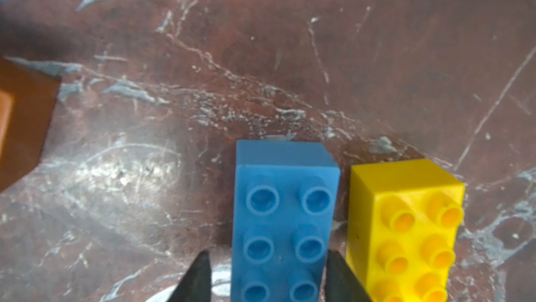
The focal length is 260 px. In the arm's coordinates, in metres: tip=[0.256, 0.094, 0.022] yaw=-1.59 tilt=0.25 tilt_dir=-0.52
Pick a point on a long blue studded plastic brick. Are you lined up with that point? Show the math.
Long blue studded plastic brick: pixel (284, 208)
Where the gripper would land: (269, 264)
Offset right in the image ≈ 0.004 m
Offset up in the image ≈ 0.025 m
Image right, in the arm's axes = (cos(yaw), sin(yaw)) = (cos(-1.59), sin(-1.59)) = (-0.019, -1.000)
Image up, in the arm's axes = (-sin(yaw), cos(yaw)) = (1.000, -0.019)
Move = offset right · image right + offset up · image up = 0.004 · (-0.019, -1.000) + 0.025 · (1.000, -0.019) = (0.025, -0.004) m
New position = tip + move = (0.256, 0.094) + (0.025, -0.004) = (0.281, 0.090) m
Distance to move = √(0.025² + (-0.004)²) = 0.025 m
Lined up (within 0.02 m)? 0.025 ≥ 0.02, so no
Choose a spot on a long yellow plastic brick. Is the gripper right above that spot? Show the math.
Long yellow plastic brick: pixel (405, 241)
Where the gripper would land: (269, 264)
Offset right in the image ≈ 0.047 m
Offset up in the image ≈ 0.011 m
Image right, in the arm's axes = (cos(yaw), sin(yaw)) = (cos(-1.59), sin(-1.59)) = (-0.019, -1.000)
Image up, in the arm's axes = (-sin(yaw), cos(yaw)) = (1.000, -0.019)
Move = offset right · image right + offset up · image up = 0.047 · (-0.019, -1.000) + 0.011 · (1.000, -0.019) = (0.010, -0.047) m
New position = tip + move = (0.256, 0.094) + (0.010, -0.047) = (0.266, 0.047) m
Distance to move = √(0.010² + (-0.047)²) = 0.048 m
Lined up (within 0.02 m)? 0.048 ≥ 0.02, so no
